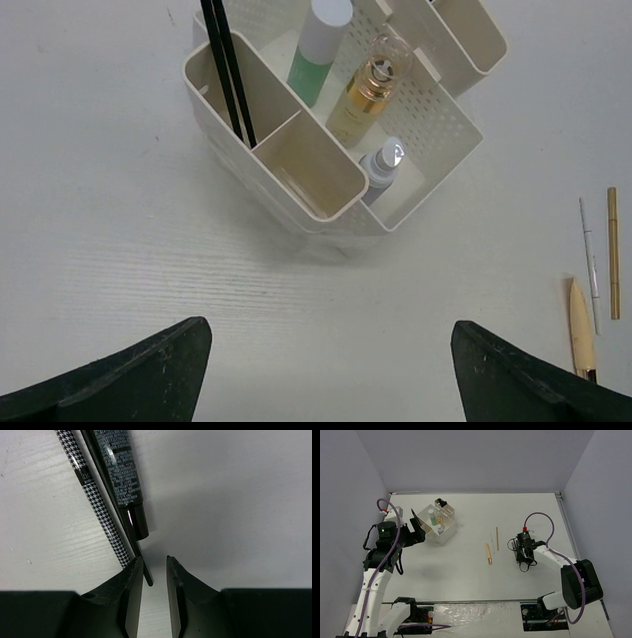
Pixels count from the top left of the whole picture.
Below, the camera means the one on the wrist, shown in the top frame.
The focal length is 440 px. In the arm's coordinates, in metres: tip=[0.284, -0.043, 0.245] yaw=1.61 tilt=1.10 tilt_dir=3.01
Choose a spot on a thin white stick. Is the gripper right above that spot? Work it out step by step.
Thin white stick: pixel (590, 266)
Going straight down, the gripper lands at: (254, 348)
Offset right in the image ≈ 0.355 m
Offset up in the image ≈ 0.091 m
Image right, in the arm's axes = (cos(yaw), sin(yaw)) = (cos(1.61), sin(1.61)) = (-0.039, 0.999)
Image up, in the arm's axes = (-sin(yaw), cos(yaw)) = (-0.999, -0.039)
Move = offset right × image right + offset up × image up = 0.355 × (-0.039, 0.999) + 0.091 × (-0.999, -0.039) = (-0.105, 0.351) m
Target = tip + move = (0.284, -0.043) + (-0.105, 0.351) = (0.179, 0.308) m
Distance to move = √((-0.105)² + 0.351²) = 0.366 m
Lined up (within 0.02 m)? 0.366 ≥ 0.02, so no
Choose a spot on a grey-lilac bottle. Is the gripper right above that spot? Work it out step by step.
Grey-lilac bottle: pixel (381, 169)
Going straight down, the gripper lands at: (254, 348)
Offset right in the image ≈ 0.074 m
Offset up in the image ≈ 0.124 m
Image right, in the arm's axes = (cos(yaw), sin(yaw)) = (cos(1.61), sin(1.61)) = (-0.039, 0.999)
Image up, in the arm's axes = (-sin(yaw), cos(yaw)) = (-0.999, -0.039)
Move = offset right × image right + offset up × image up = 0.074 × (-0.039, 0.999) + 0.124 × (-0.999, -0.039) = (-0.127, 0.069) m
Target = tip + move = (0.284, -0.043) + (-0.127, 0.069) = (0.157, 0.026) m
Distance to move = √((-0.127)² + 0.069²) = 0.145 m
Lined up (within 0.02 m)? 0.145 ≥ 0.02, so no
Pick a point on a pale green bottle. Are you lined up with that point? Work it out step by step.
Pale green bottle: pixel (319, 45)
Going straight down, the gripper lands at: (254, 348)
Offset right in the image ≈ 0.025 m
Offset up in the image ≈ 0.213 m
Image right, in the arm's axes = (cos(yaw), sin(yaw)) = (cos(1.61), sin(1.61)) = (-0.039, 0.999)
Image up, in the arm's axes = (-sin(yaw), cos(yaw)) = (-0.999, -0.039)
Move = offset right × image right + offset up × image up = 0.025 × (-0.039, 0.999) + 0.213 × (-0.999, -0.039) = (-0.214, 0.017) m
Target = tip + move = (0.284, -0.043) + (-0.214, 0.017) = (0.070, -0.026) m
Distance to move = √((-0.214)² + 0.017²) = 0.215 m
Lined up (within 0.02 m)? 0.215 ≥ 0.02, so no
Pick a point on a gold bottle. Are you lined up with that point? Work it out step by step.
Gold bottle: pixel (368, 97)
Going straight down, the gripper lands at: (254, 348)
Offset right in the image ≈ 0.066 m
Offset up in the image ≈ 0.186 m
Image right, in the arm's axes = (cos(yaw), sin(yaw)) = (cos(1.61), sin(1.61)) = (-0.039, 0.999)
Image up, in the arm's axes = (-sin(yaw), cos(yaw)) = (-0.999, -0.039)
Move = offset right × image right + offset up × image up = 0.066 × (-0.039, 0.999) + 0.186 × (-0.999, -0.039) = (-0.188, 0.059) m
Target = tip + move = (0.284, -0.043) + (-0.188, 0.059) = (0.096, 0.016) m
Distance to move = √((-0.188)² + 0.059²) = 0.197 m
Lined up (within 0.02 m)? 0.197 ≥ 0.02, so no
